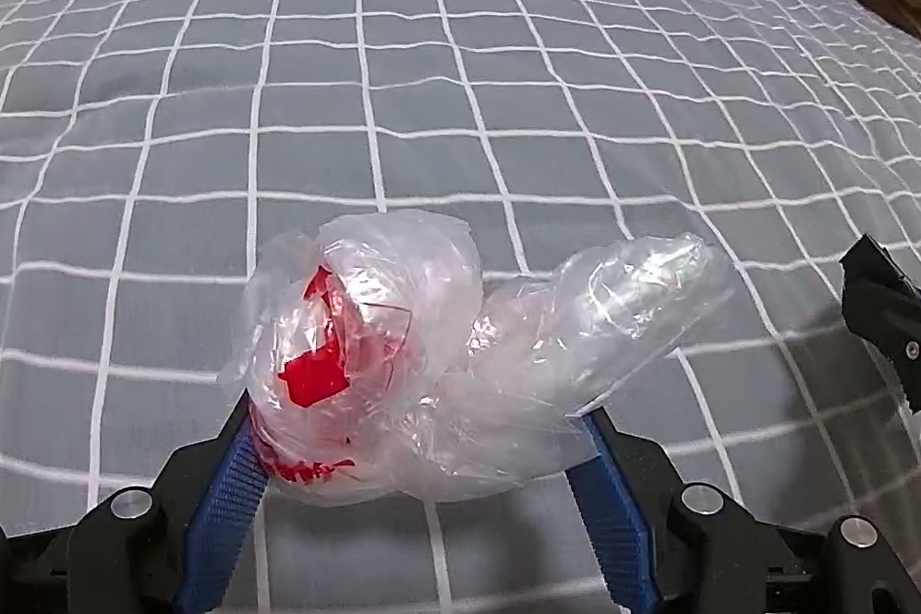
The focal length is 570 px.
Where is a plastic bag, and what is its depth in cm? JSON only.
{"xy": [381, 374], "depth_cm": 9.2}
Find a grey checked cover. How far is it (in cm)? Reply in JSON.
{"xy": [57, 111], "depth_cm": 23.5}
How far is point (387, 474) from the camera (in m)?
0.10
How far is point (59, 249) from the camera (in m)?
0.18
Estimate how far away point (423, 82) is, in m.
0.26
